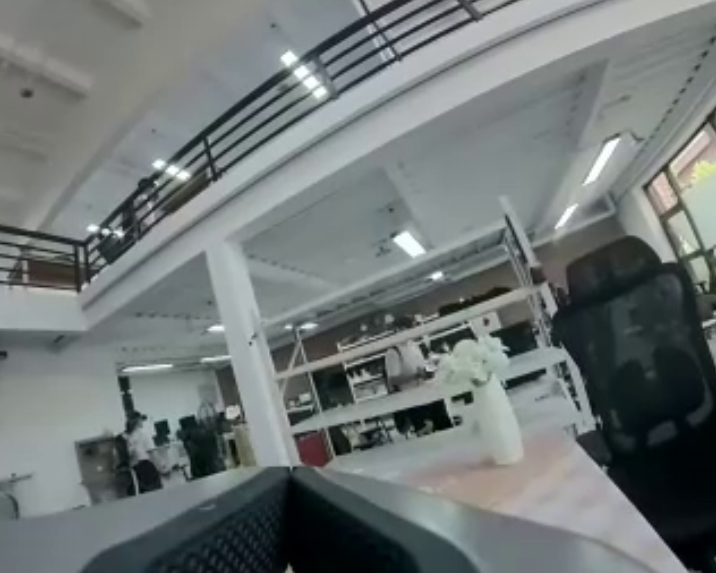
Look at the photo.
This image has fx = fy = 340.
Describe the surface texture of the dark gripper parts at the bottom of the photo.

Their inner faces have a bumpy, grid-like texture.

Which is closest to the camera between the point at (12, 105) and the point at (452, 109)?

The point at (452, 109).

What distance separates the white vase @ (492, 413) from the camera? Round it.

~0.7m.

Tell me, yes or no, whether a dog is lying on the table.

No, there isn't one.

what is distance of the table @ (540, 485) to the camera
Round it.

~0.5m.

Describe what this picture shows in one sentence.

A tilted view of a bright, two-level workspace with a railed balcony above, a white vase of flowers on a table, a black office chair and shelving, with the dark gripper at the bottom edge.

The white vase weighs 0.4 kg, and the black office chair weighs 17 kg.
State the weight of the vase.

0.4 kg

